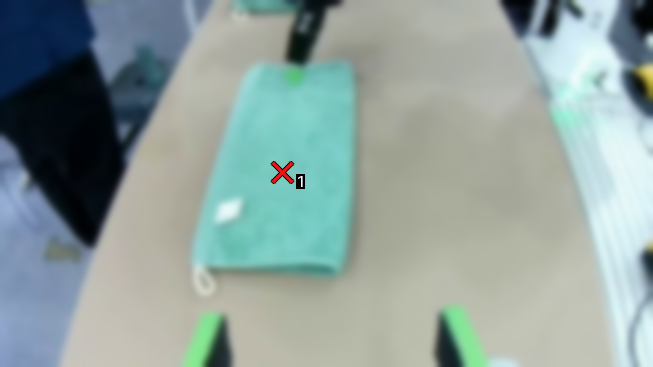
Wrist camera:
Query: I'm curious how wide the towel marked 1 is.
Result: Somewhere near 175 mm.
